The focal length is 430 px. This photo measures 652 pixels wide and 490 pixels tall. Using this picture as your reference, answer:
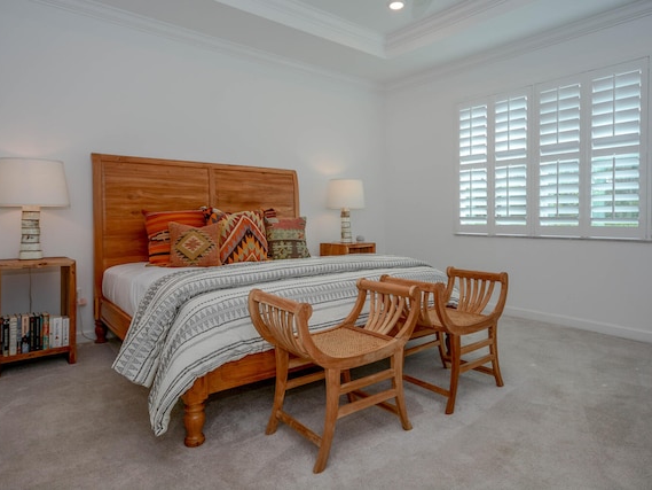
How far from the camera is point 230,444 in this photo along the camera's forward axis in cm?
187

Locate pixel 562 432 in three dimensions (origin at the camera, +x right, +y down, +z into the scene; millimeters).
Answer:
(1072, 848, 1963)

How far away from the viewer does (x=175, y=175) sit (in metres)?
3.72

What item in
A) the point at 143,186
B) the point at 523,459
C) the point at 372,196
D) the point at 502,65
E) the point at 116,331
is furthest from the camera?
the point at 372,196

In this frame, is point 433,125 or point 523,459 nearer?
point 523,459

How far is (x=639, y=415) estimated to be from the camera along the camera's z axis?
211 cm

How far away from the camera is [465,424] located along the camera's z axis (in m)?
2.04

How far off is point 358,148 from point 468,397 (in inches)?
138

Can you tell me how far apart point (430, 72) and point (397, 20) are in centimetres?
98

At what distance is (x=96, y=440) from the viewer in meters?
1.90

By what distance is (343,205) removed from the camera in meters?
4.57

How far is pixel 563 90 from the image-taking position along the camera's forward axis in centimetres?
372

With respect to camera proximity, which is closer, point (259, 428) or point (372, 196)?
point (259, 428)

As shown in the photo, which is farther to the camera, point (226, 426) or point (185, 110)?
point (185, 110)

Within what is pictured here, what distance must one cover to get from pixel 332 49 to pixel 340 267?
8.09ft

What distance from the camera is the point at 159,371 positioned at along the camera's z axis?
1.92 metres

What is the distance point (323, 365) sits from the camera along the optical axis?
1.64m

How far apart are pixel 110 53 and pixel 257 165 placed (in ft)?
5.08

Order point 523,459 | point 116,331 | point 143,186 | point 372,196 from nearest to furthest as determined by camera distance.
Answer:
1. point 523,459
2. point 116,331
3. point 143,186
4. point 372,196

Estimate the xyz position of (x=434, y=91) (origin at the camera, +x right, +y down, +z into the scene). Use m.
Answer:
(1.21, -1.71, 4.78)

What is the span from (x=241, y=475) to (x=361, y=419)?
0.67 m

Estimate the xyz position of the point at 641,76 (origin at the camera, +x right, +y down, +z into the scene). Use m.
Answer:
(2.39, -1.28, 3.29)

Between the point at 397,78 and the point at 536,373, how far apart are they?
3.66 meters
